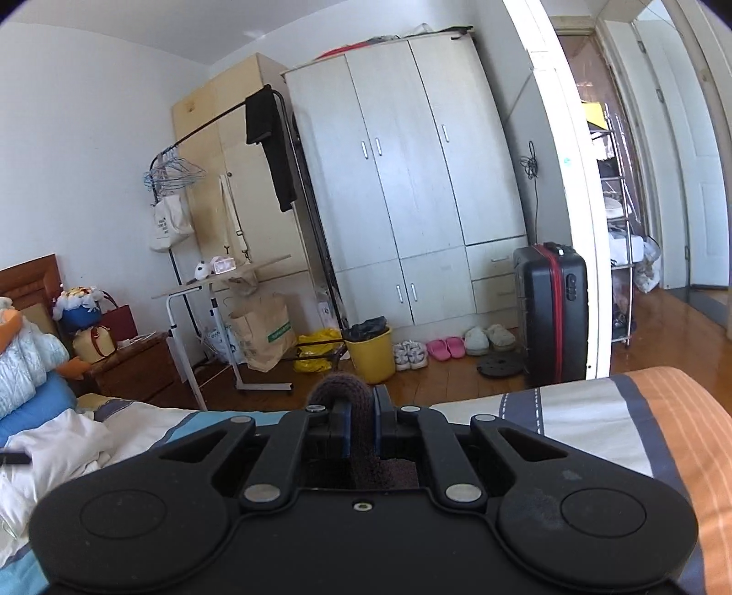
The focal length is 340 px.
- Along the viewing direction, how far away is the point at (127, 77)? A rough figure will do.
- 1.4m
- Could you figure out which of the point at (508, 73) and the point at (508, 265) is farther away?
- the point at (508, 265)
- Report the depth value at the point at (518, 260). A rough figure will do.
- 1.0m
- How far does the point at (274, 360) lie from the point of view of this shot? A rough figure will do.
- 1.7m
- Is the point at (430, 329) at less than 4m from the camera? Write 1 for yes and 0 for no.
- 1
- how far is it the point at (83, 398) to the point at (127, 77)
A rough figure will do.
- 2.0m
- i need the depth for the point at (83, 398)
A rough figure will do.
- 0.9m
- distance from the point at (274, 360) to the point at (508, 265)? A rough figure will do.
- 1.3m
